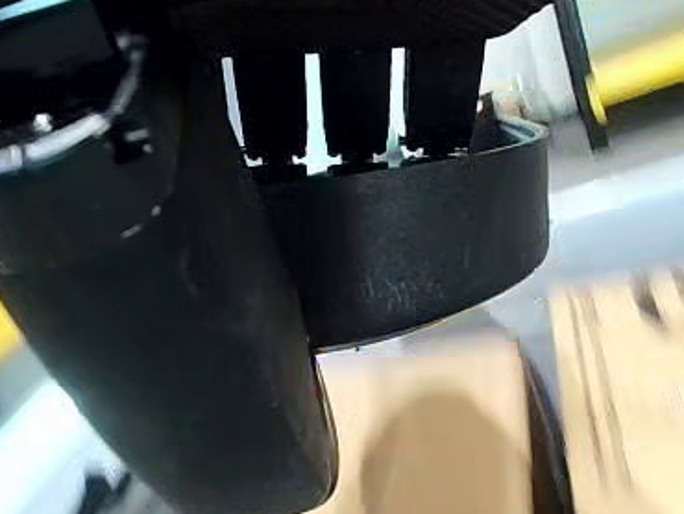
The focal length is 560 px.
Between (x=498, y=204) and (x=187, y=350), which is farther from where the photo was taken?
(x=498, y=204)

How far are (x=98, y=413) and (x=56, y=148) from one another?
1.39 inches

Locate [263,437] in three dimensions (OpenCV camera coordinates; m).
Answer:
(-0.011, 0.025, 0.077)

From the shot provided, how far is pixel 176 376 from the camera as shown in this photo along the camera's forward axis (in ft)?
0.212

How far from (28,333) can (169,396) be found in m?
0.018

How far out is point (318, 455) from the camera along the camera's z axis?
86 mm

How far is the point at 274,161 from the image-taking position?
0.129m

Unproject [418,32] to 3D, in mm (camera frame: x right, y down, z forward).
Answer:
(10, -31, 76)

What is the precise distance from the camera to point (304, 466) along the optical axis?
8.4cm

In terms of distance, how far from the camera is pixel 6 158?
0.048 metres

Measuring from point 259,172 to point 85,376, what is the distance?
7.1 cm

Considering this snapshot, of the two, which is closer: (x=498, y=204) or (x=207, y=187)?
(x=207, y=187)

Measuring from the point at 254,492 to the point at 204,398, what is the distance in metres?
0.023

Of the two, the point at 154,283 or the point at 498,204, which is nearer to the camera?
the point at 154,283

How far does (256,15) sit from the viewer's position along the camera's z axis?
5.8 cm

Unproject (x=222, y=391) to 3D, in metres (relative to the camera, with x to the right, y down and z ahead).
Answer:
(-0.015, 0.017, 0.069)

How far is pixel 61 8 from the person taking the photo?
46 millimetres

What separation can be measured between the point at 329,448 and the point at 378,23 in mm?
65

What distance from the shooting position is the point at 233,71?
105 millimetres

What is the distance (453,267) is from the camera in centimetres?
9.5
